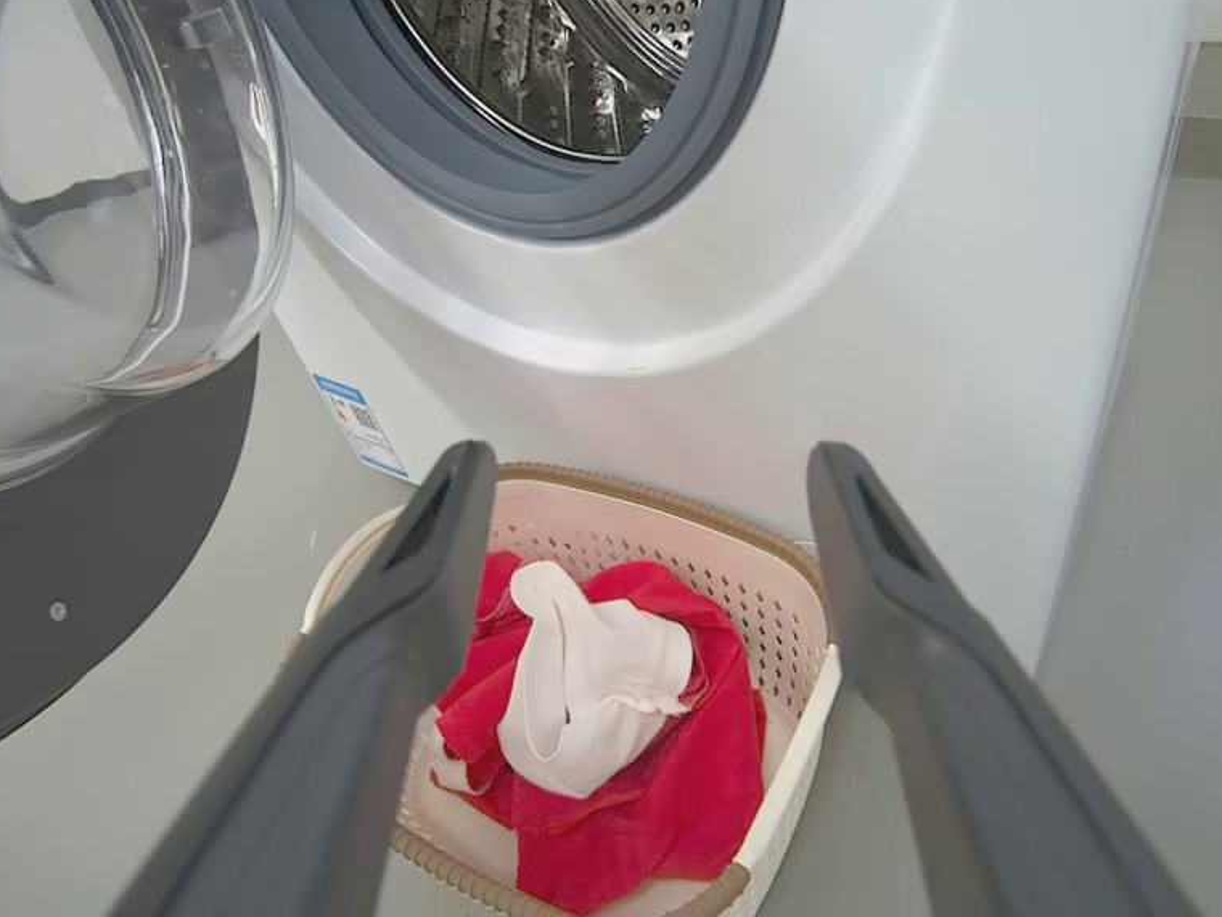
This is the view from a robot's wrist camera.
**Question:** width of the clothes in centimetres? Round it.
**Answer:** Approximately 9 cm

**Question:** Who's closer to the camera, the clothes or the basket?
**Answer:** The clothes

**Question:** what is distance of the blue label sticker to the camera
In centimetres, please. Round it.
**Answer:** Approximately 73 cm

